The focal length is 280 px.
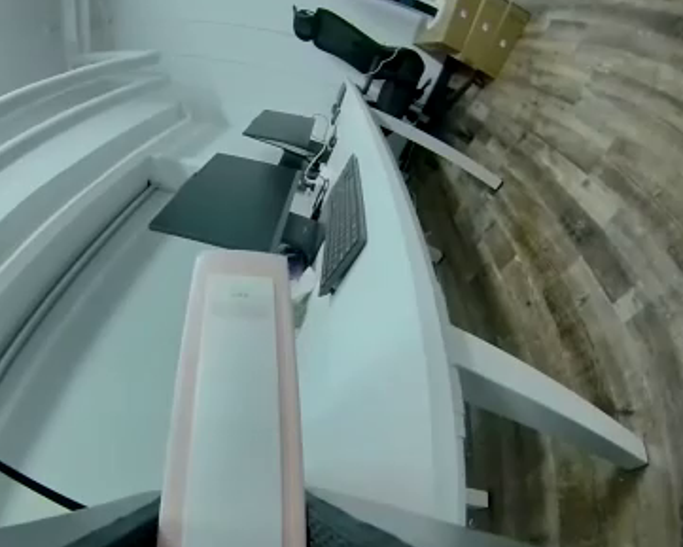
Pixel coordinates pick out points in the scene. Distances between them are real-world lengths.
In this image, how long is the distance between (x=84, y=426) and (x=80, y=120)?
4.842 ft

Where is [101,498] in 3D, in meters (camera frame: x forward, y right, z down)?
(0.449, -0.656, 0.639)

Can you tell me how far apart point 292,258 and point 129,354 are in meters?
0.694

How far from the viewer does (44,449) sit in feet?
1.447

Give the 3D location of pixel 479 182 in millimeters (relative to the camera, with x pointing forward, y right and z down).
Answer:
(1523, 709, -469)

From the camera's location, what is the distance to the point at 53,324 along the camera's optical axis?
736mm

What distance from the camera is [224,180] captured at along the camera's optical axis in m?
0.845

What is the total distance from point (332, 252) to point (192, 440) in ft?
1.570

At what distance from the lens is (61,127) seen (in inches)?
35.52

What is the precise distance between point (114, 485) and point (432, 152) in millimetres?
2541

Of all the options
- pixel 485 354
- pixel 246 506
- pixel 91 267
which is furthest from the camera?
pixel 91 267

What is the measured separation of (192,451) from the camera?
0.238 ft

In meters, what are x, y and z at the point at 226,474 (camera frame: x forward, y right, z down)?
(0.072, -0.034, 0.065)

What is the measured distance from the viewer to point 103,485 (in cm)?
47.8

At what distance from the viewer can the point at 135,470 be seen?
1.840ft

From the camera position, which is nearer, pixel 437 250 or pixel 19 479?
pixel 19 479

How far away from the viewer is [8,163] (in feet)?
2.098

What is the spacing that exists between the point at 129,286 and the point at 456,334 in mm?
1251

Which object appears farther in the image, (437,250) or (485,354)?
(437,250)

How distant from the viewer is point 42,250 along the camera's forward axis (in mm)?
752

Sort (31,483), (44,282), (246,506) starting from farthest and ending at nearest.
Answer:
(44,282) → (31,483) → (246,506)

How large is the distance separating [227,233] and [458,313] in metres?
1.074
